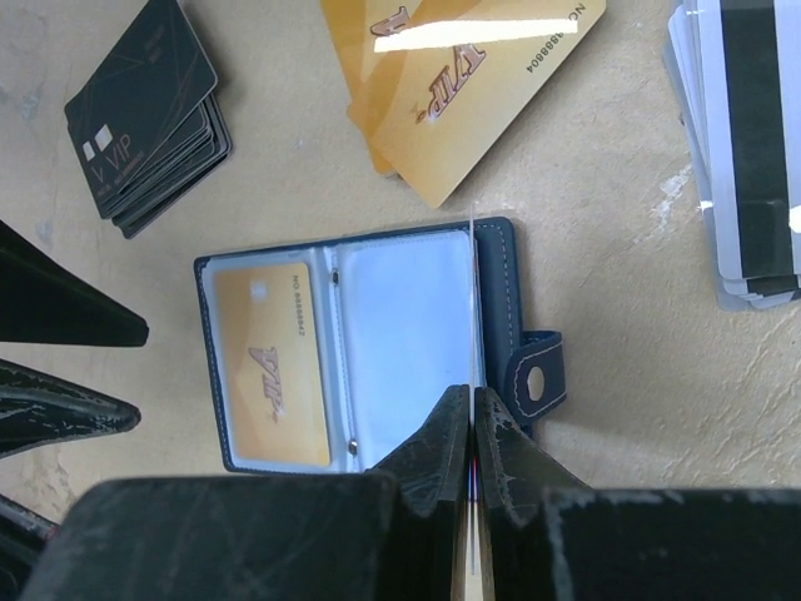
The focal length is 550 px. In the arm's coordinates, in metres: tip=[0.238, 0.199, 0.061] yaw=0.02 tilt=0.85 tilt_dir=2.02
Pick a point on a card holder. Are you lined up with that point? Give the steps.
Card holder: pixel (413, 334)
Going straight down, the gripper lands at: (516, 382)
Gap right in the image ≈ -0.044 m
Gap up in the image ≈ 0.013 m
Image right, in the arm's axes = (cos(yaw), sin(yaw)) = (cos(0.02), sin(0.02)) = (1.000, 0.020)
Image up, in the arm's axes = (-sin(yaw), cos(yaw)) = (-0.020, 1.000)
Move = gap right · image right + gap up · image up = -0.044 · (1.000, 0.020) + 0.013 · (-0.020, 1.000) = (-0.044, 0.012) m
New position = tip + move = (0.238, 0.199) + (-0.044, 0.012) = (0.194, 0.211) m
Length of the move = √((-0.044)² + 0.012²) = 0.046 m
Lined up (within 0.02 m)? 0.046 ≥ 0.02, so no
